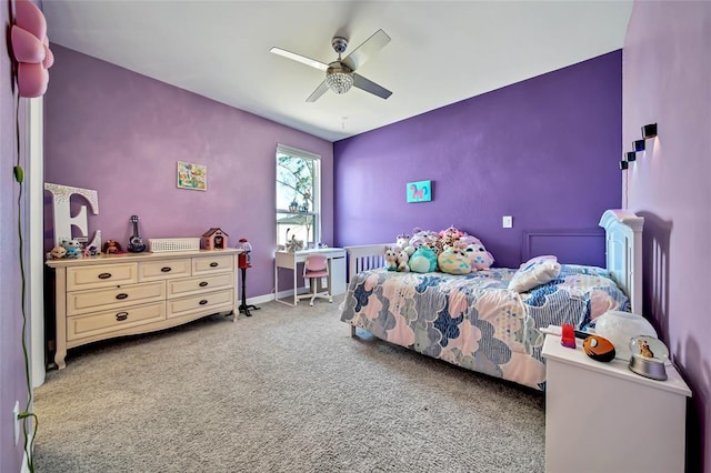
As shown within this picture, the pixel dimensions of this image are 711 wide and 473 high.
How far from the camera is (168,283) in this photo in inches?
98.0

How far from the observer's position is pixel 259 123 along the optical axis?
143 inches

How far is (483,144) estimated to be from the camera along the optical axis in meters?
3.08

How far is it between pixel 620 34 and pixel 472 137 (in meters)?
1.32

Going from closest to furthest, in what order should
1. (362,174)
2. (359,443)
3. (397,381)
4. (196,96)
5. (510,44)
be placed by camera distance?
(359,443), (397,381), (510,44), (196,96), (362,174)

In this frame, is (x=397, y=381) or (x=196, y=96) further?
(x=196, y=96)

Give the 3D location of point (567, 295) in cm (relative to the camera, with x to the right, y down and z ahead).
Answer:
(120, 34, 155)

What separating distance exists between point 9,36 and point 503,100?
347cm

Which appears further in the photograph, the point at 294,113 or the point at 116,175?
the point at 294,113

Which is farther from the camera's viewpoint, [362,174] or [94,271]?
[362,174]

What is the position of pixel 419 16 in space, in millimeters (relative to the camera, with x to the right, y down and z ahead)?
(447, -1544, 1923)

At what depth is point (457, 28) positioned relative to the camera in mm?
2031

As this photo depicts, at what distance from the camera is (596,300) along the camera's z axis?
148cm

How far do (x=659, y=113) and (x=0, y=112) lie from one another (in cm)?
249

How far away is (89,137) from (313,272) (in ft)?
8.38

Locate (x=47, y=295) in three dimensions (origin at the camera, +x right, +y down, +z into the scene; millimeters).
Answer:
(-2422, 467, 2158)

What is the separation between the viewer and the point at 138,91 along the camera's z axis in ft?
8.72

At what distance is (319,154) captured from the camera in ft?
14.6

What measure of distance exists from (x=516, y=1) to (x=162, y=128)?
3.24 metres

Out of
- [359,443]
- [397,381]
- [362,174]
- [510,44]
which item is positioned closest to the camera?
[359,443]

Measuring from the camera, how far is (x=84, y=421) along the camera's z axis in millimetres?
1431

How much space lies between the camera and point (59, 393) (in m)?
1.67

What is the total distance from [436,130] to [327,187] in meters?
1.96
